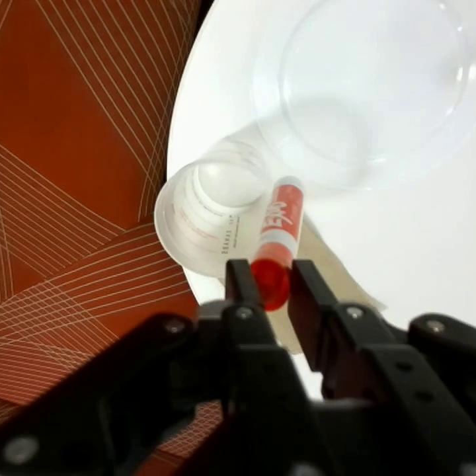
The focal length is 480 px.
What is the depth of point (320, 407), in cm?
9.5
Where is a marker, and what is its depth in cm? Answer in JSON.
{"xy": [282, 215], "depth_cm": 20.9}
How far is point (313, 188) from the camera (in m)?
0.440
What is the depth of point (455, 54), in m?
0.370
